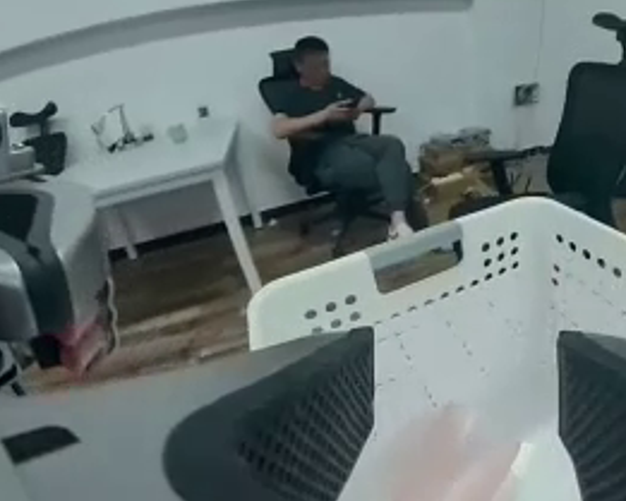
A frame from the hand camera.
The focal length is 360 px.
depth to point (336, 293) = 0.279 meters
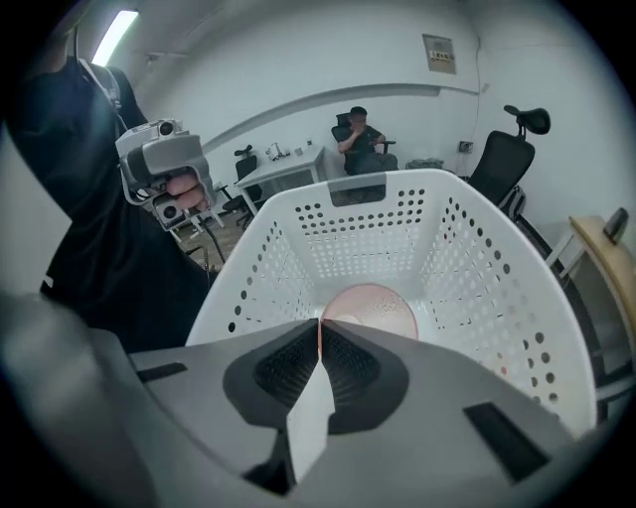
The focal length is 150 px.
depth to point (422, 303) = 0.251 meters
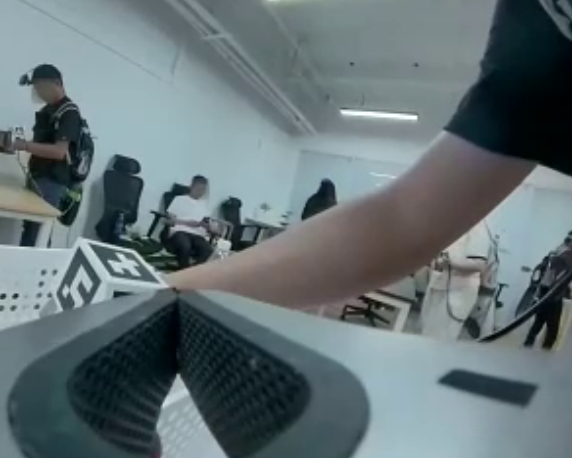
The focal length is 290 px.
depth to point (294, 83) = 5.167 meters
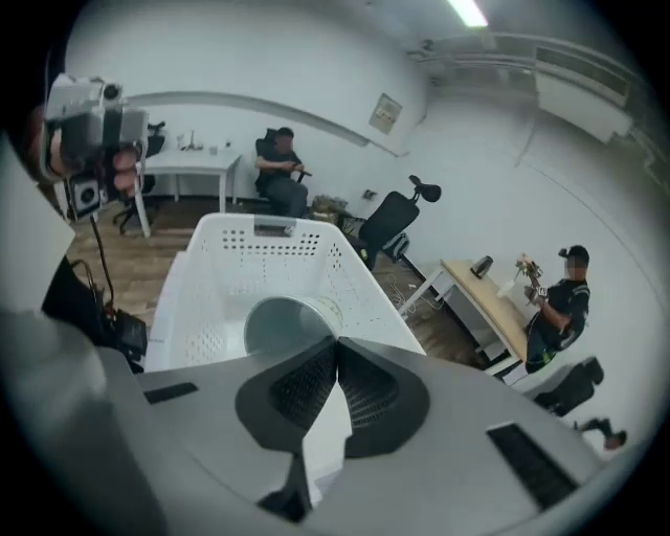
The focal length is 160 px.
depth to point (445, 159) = 1.844 meters
